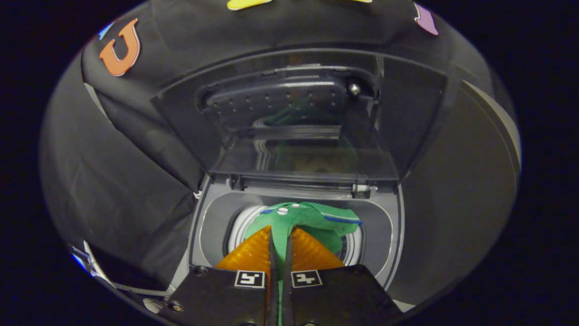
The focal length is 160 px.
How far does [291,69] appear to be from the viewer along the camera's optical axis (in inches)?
4.51

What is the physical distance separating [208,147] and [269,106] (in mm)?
126

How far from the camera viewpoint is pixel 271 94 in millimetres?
138

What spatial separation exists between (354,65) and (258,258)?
179 millimetres

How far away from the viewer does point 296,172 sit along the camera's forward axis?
236 millimetres

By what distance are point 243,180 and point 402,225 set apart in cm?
26.8

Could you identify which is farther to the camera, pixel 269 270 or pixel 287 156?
pixel 287 156

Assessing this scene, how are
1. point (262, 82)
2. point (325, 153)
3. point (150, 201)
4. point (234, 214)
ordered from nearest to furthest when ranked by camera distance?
point (262, 82) → point (325, 153) → point (234, 214) → point (150, 201)

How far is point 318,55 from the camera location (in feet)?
0.334

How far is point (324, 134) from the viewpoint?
0.566ft

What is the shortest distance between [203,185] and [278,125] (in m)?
1.149

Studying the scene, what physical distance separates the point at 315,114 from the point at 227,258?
0.158 m

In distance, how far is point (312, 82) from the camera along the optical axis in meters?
0.122

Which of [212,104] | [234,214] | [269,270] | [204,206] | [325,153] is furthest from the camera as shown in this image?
[234,214]

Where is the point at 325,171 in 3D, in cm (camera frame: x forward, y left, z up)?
(22.3, -5.1, -1.3)

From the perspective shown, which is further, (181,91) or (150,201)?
(150,201)

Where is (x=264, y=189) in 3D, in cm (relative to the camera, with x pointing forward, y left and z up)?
(26.4, 4.1, -4.9)

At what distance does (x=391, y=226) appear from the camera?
0.589ft

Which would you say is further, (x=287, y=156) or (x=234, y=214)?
(x=234, y=214)

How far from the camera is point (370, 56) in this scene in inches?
3.64

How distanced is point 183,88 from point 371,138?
0.223 meters

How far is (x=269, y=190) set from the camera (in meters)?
0.260

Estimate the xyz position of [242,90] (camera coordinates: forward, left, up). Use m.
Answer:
(0.135, 0.044, 0.079)
